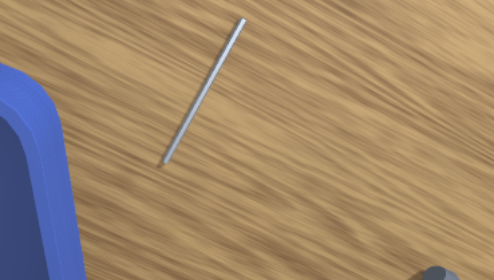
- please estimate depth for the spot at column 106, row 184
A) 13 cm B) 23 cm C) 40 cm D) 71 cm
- B)
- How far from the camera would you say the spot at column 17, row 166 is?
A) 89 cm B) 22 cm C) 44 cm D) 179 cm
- B)
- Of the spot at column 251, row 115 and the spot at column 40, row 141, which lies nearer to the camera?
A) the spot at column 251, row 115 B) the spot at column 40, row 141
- B)
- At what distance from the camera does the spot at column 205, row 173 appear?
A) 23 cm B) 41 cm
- A)
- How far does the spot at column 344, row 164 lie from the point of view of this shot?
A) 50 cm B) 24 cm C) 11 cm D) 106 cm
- B)
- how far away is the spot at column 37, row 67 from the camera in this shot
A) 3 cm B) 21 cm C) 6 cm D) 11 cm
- B)
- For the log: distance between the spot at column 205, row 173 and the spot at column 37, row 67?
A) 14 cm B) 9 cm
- B)
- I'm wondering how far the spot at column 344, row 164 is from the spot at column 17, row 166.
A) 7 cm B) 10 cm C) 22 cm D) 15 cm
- D)
